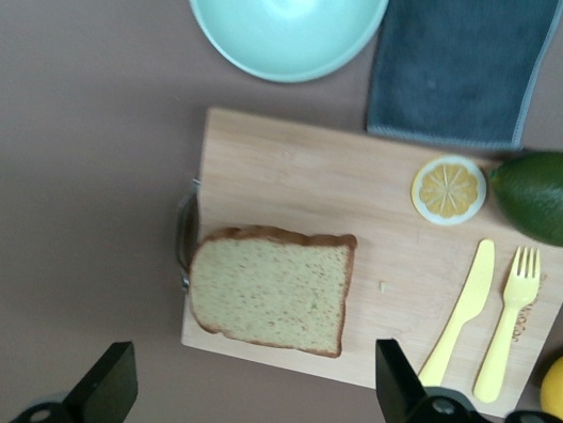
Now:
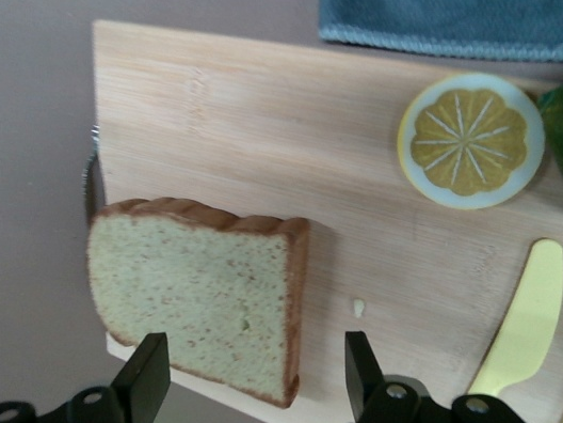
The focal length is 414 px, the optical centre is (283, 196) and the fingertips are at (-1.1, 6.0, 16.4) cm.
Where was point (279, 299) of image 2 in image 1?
[339, 285]
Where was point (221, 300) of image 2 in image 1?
[298, 291]
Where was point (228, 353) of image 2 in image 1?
[299, 326]
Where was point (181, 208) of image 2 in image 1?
[272, 232]
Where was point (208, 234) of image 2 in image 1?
[294, 248]
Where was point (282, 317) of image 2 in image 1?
[340, 297]
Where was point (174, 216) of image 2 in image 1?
[270, 238]
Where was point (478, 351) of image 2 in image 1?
[450, 304]
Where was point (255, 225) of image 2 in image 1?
[325, 241]
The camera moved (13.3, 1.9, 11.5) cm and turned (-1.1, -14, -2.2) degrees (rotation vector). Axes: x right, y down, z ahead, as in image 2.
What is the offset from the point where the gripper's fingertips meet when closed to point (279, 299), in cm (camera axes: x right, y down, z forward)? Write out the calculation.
Match in image 1: (339, 285)
Lens distortion: small
With the camera's turn undone = (339, 285) rotated by (1.1, 14, 2.2) degrees = (444, 286)
Parallax in x = 444 - 279 = 165 px
Pixels from centre = 444 - 283 = 161 px
Depth = (focal length * move right - pixels from centre * move ahead) / parallax = (414 * 13.3 - 161 * 11.5) / 165 = (5506.2 - 1851.5) / 165 = 3654.7 / 165 = 22.1 cm
Right of the camera = (x - centre x) * depth / focal length = (279 - 283) * 22.1 / 414 = -0.2 cm
Down from the camera = (y - centre y) * depth / focal length = (299 - 196) * 22.1 / 414 = 5.5 cm
Offset = (right, down, depth) - fingertips = (-0.2, 5.5, 22.1) - (-1.1, 6.0, 16.4) = (0.9, -0.5, 5.7) cm
Between the fingers? no
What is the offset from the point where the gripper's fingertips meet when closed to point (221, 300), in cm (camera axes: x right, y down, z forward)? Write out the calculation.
Match in image 1: (298, 291)
Lens distortion: small
With the camera's turn undone = (298, 291) rotated by (1.1, 14, 2.2) degrees = (398, 289)
Parallax in x = 398 - 221 = 177 px
Pixels from centre = 398 - 283 = 115 px
Depth = (focal length * move right - pixels from centre * move ahead) / parallax = (414 * 13.3 - 115 * 11.5) / 177 = (5506.2 - 1322.5) / 177 = 4183.7 / 177 = 23.6 cm
Right of the camera = (x - centre x) * depth / focal length = (221 - 283) * 23.6 / 414 = -3.5 cm
Down from the camera = (y - centre y) * depth / focal length = (300 - 196) * 23.6 / 414 = 5.9 cm
Offset = (right, down, depth) - fingertips = (-3.5, 5.9, 23.6) - (-1.1, 6.0, 16.4) = (-2.4, -0.1, 7.2) cm
Between the fingers? no
